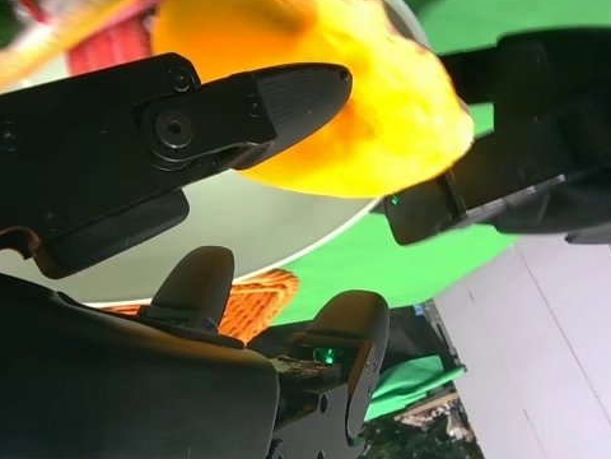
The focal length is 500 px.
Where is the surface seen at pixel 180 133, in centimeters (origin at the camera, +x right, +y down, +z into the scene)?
(-2.0, -1.5, 7.9)

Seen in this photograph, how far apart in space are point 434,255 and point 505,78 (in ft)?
1.408

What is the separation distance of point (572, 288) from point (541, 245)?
0.762ft

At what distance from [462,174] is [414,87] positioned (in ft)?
0.189

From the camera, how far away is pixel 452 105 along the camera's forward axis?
141mm

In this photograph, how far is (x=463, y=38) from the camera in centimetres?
30.0

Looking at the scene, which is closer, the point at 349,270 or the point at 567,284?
the point at 349,270

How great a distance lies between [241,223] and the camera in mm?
274

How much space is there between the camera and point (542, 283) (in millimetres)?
2285

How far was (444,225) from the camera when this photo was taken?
19.4cm

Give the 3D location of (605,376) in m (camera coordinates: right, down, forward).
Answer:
(1.247, 0.613, 2.063)

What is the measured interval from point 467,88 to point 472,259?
1.676ft

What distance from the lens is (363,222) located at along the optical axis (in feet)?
1.381

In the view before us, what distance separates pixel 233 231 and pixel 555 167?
0.164 m

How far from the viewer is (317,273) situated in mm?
490

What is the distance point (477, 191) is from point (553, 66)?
0.053m

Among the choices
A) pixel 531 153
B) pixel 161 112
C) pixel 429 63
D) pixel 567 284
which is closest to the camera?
pixel 161 112

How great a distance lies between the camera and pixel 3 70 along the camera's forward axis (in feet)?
0.442

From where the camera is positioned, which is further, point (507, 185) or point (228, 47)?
point (507, 185)

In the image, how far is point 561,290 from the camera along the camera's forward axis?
87.16 inches

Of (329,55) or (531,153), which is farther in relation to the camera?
(531,153)

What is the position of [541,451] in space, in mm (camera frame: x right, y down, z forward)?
(1095, 1032, 2279)

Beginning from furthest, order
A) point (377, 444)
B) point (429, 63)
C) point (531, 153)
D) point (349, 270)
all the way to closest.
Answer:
point (377, 444) > point (349, 270) > point (531, 153) > point (429, 63)
